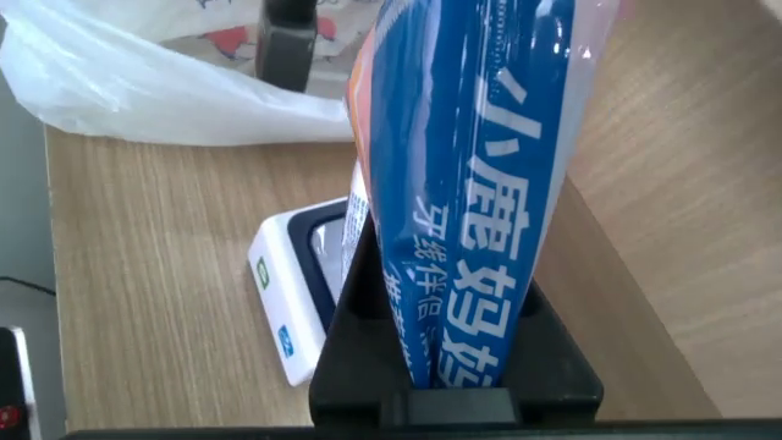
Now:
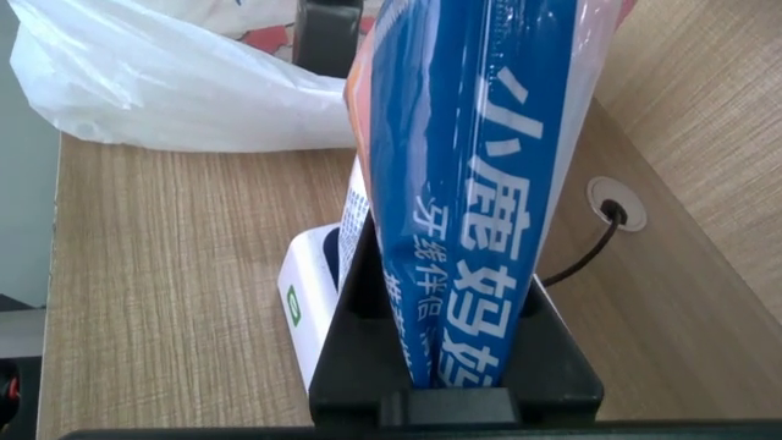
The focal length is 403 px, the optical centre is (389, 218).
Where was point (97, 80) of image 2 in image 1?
[87, 85]
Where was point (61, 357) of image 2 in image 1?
[74, 317]
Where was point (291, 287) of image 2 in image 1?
[260, 259]
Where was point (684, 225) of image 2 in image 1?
[576, 209]
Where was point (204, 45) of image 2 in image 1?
[188, 66]
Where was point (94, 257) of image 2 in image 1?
[91, 236]
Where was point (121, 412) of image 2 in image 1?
[128, 356]
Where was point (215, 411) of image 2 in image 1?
[202, 354]
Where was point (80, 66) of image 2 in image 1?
[72, 73]
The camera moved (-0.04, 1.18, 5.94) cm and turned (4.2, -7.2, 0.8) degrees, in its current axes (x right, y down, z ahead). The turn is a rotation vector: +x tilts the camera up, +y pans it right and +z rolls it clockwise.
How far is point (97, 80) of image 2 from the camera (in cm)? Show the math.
In image 1: (87, 85)
Lens distortion: small
Without the rotation = (87, 85) rotated by (-4.2, 7.2, -0.8) degrees = (163, 130)
Shift in x = 163 - 97 = 66 px
Pixels from centre = 163 - 389 = -226 px
Depth = (focal length * move right - pixels from centre * move ahead) / shift = (403 * (-0.04) - (-226) * 5.94) / 66 = (-16.12 - (-1342.44)) / 66 = 1326.32 / 66 = 20.1 cm
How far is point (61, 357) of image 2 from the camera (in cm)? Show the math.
In image 1: (74, 317)
Lens distortion: small
Without the rotation = (74, 317) rotated by (-4.2, 7.2, -0.8) degrees = (145, 343)
Shift in x = 145 - 61 = 84 px
Pixels from centre = 145 - 389 = -244 px
Depth = (focal length * move right - pixels from centre * move ahead) / shift = (403 * (-0.04) - (-244) * 5.94) / 84 = (-16.12 - (-1449.36)) / 84 = 1433.24 / 84 = 17.1 cm
